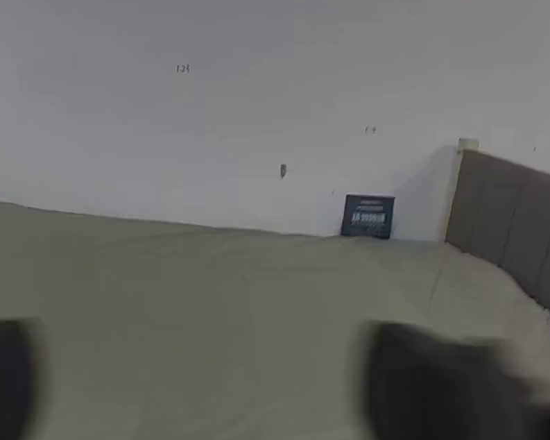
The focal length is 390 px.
what depth is point x=199, y=419 at
48.0 cm
Tell me the distance from the viewpoint to point x=166, y=14.
102.7 cm
how far away is point x=256, y=114 from the camera in this shot
116.4 cm
Find the distance between point x=277, y=60 and the camera.
112.1 cm
How far off is point x=277, y=60 from point x=199, y=419?
98.6 cm
Is the separation between point x=87, y=7 and the camera under 60 cm? Return a boolean.
false
Estimate the distance between the camera and point x=282, y=247.
109.3 cm
Tell me the distance between point x=256, y=114 and point x=345, y=128.
29.0 cm
